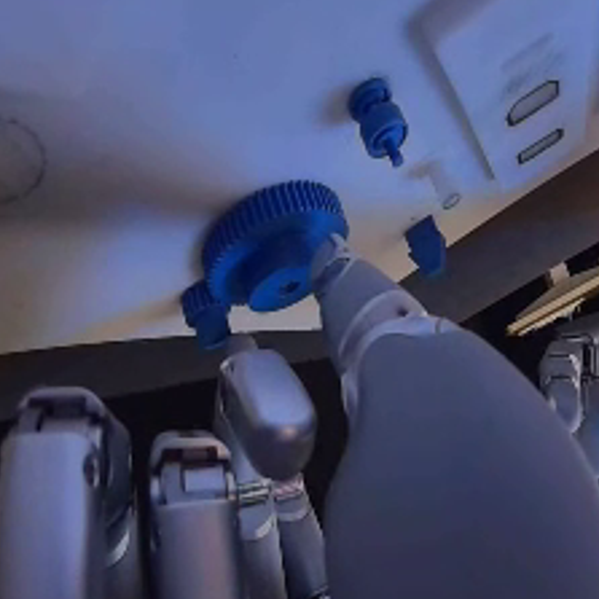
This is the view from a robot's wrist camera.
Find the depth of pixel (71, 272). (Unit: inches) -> 4.6 in or so.
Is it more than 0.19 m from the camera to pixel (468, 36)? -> No
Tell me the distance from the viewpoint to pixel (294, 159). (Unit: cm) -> About 12.2 cm.
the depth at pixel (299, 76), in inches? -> Its depth is about 3.7 in.
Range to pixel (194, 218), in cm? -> Depth: 12.6 cm.
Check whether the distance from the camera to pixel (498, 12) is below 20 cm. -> Yes
